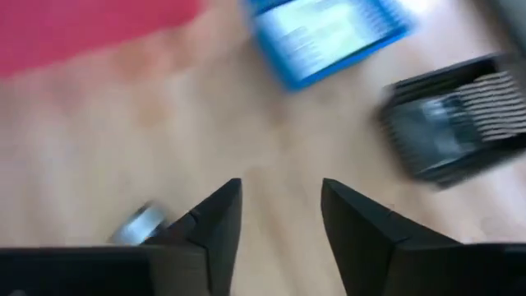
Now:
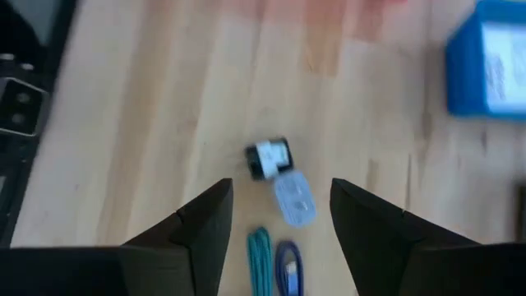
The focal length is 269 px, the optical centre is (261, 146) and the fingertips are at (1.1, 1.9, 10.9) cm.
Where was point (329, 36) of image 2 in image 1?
[150, 83]
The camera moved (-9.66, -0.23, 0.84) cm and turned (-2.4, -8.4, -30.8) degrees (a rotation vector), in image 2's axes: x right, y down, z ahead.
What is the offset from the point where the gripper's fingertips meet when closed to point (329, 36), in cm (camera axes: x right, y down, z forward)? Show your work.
In image 1: (150, 83)
Lens distortion: small
Corrected for the turn = (150, 83) rotated by (2.4, 8.4, 30.8) degrees = (240, 37)
Disparity in x = 240 - 329 = -89 px
Pixels from centre = 240 - 261 = -21 px
Depth = (focal length × move right - pixels from centre × move ahead) / disparity = (269 × (-9.66) - (-21) × 0.84) / (-89) = (-2598.54 - (-17.64)) / (-89) = -2580.9 / (-89) = 29.0 cm
Right of the camera ≈ 7.5 cm
Down from the camera ≈ -12.0 cm
From the fingertips = (right, down, depth) - fingertips = (7.5, -12.0, 29.0) - (1.1, 1.9, 10.9) = (6.4, -13.9, 18.1) cm
Would the fingertips close on that exact spot? no
